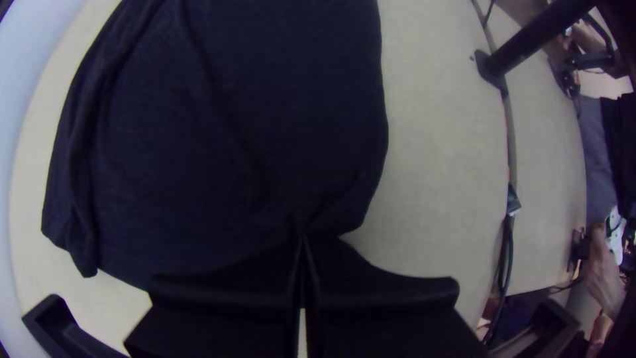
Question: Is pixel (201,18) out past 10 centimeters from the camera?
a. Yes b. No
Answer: a. Yes

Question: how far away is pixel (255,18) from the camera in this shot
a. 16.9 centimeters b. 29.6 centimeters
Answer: a. 16.9 centimeters

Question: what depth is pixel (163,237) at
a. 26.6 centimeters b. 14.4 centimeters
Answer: b. 14.4 centimeters

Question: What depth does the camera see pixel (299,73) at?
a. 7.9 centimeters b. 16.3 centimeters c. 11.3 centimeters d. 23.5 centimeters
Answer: b. 16.3 centimeters

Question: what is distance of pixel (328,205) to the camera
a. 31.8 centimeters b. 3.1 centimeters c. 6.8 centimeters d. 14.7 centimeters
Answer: d. 14.7 centimeters

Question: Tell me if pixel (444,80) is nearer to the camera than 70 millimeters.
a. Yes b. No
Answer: b. No

